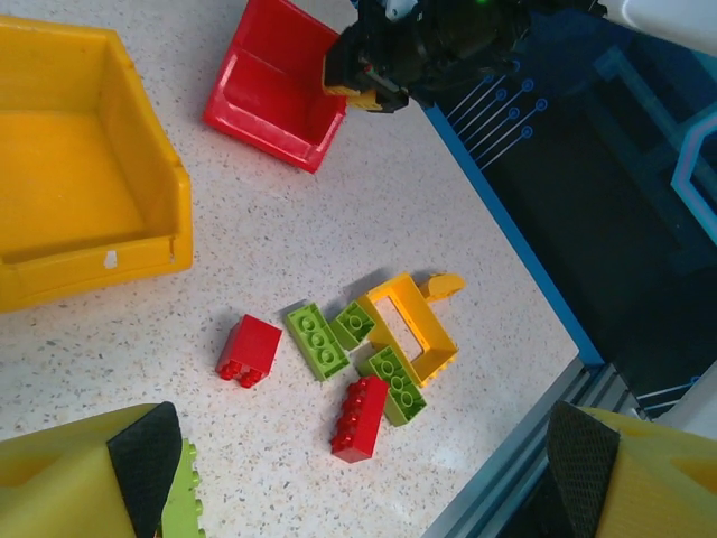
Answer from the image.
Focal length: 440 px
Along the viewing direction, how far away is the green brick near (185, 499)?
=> 9.8 inches.
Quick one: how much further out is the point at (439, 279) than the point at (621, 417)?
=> by 15.4 inches
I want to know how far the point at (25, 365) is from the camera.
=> Depth: 10.3 inches.
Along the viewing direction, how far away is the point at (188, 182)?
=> Looks like 11.7 inches.
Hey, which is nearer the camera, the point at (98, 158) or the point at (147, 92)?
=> The point at (98, 158), it seems.
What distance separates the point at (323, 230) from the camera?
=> About 17.9 inches from the camera.
